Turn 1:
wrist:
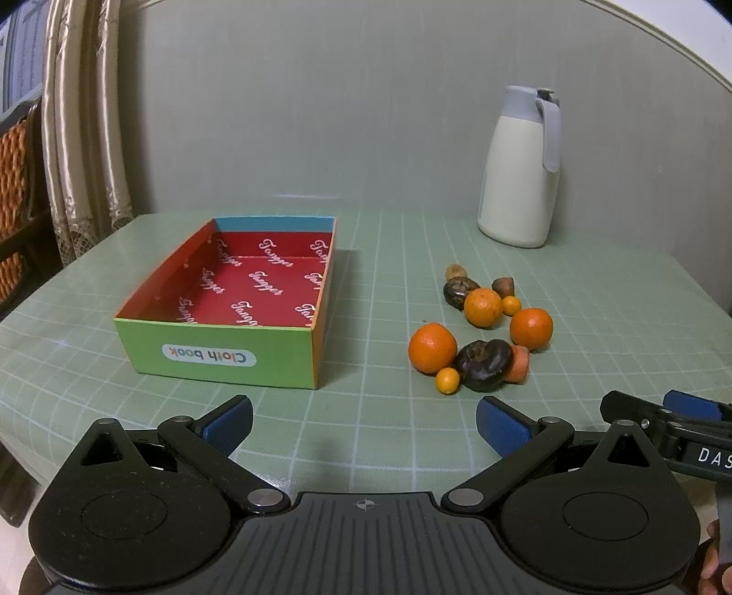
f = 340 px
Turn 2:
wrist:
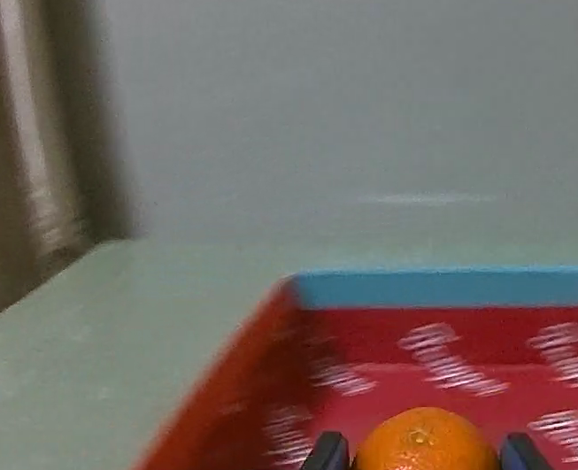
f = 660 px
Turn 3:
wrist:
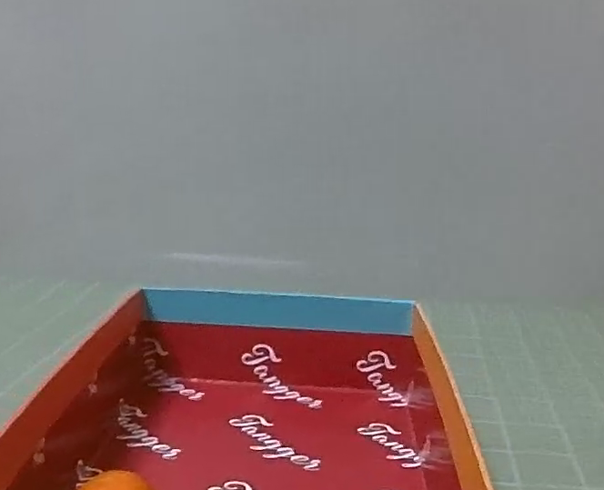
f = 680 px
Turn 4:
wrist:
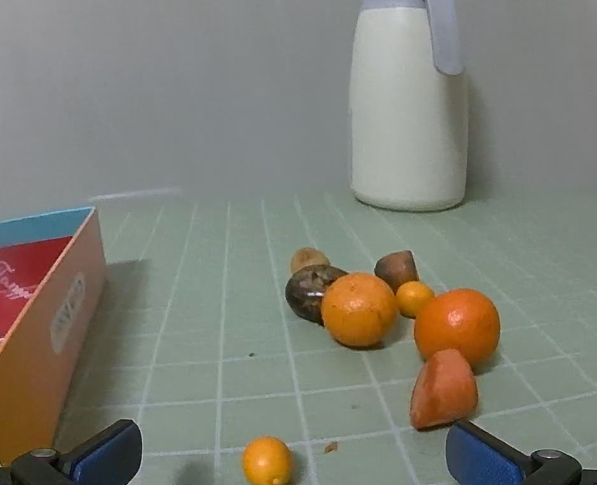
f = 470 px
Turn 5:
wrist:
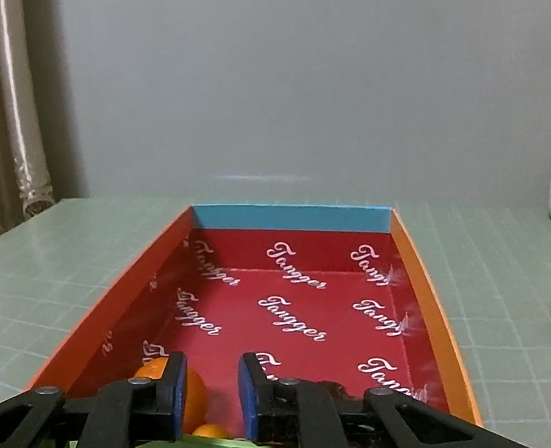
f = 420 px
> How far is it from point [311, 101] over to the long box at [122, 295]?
417 mm
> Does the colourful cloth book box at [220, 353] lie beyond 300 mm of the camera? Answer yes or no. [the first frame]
No
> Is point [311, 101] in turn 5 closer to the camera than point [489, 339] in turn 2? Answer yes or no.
No
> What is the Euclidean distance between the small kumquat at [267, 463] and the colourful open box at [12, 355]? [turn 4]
104 mm
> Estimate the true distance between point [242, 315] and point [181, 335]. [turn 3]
39 mm
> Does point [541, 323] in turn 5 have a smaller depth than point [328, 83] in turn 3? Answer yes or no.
Yes
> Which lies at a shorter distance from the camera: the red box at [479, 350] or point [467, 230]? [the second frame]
The red box at [479, 350]
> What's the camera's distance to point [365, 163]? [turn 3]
632 mm
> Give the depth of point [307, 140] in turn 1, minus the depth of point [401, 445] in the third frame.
249 mm
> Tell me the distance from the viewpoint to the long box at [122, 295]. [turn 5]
219 mm
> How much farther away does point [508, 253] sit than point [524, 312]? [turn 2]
190 mm
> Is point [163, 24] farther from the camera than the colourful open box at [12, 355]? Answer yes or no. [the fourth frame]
Yes
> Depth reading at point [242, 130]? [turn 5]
589 mm
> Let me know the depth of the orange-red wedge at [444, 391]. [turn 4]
168 mm
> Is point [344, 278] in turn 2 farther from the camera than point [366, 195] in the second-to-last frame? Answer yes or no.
No
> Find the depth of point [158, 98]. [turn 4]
546 mm
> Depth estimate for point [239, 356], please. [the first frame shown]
232 mm
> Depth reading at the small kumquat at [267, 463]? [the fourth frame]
150 mm
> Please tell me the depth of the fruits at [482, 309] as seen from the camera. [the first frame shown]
314 mm
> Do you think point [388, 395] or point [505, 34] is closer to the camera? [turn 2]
Point [388, 395]
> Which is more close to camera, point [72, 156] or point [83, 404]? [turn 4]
Point [83, 404]
